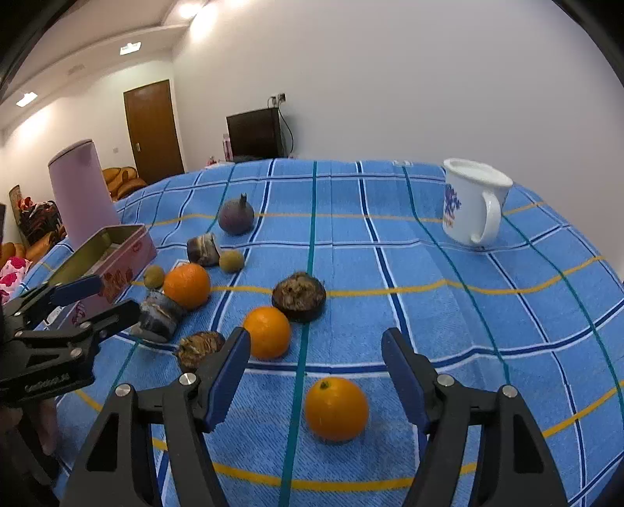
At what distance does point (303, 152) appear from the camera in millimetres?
1669

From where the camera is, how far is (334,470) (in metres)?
0.098

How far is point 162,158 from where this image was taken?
329.4cm

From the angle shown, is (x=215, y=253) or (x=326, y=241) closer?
(x=215, y=253)

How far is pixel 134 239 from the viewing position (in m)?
0.247

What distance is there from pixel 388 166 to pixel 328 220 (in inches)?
5.95

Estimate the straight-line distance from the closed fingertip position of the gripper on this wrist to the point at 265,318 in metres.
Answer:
0.043

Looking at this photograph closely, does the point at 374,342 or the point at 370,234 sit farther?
the point at 370,234

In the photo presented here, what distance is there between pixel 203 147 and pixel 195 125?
404 mm

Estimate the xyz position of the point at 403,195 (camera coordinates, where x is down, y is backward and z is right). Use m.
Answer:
(-0.113, -0.343, 0.138)

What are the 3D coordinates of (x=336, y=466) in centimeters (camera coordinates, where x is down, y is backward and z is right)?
(11.1, -10.0, 1.2)

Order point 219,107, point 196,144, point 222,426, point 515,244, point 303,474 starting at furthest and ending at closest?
point 196,144 → point 219,107 → point 515,244 → point 222,426 → point 303,474

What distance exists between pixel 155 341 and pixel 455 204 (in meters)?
0.354

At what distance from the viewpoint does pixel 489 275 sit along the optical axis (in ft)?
0.715

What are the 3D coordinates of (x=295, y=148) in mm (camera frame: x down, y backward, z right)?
(-931, -1699, -150)

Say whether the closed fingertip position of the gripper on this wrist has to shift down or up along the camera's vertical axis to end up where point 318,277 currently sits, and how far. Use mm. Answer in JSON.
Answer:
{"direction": "up", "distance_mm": 28}

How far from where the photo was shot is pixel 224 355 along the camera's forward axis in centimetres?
8.5

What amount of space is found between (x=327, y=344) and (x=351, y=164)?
31.1 cm

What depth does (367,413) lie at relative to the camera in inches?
4.22

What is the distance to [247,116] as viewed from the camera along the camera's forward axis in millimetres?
1668

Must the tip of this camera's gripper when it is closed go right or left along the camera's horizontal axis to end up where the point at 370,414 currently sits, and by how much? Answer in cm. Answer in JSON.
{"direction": "right", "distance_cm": 3.3}

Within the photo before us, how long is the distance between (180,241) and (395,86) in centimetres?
129.4

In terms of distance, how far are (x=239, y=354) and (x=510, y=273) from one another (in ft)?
0.964

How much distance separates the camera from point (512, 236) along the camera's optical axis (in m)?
0.254

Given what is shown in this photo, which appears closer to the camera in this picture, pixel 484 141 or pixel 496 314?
pixel 496 314

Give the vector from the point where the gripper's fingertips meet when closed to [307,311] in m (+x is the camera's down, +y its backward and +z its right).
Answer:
(-0.004, -0.052, -0.007)

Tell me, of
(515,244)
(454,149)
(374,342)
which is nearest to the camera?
(374,342)
